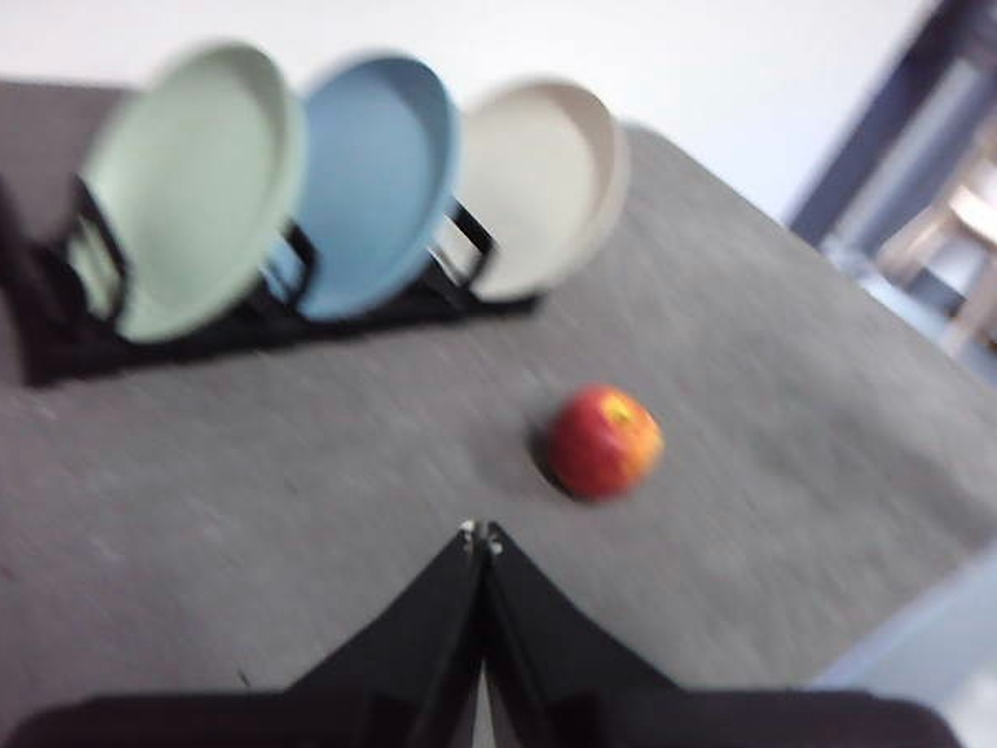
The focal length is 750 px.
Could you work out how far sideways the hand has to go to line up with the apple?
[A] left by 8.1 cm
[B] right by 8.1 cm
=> B
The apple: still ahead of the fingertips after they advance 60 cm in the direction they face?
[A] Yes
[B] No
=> B
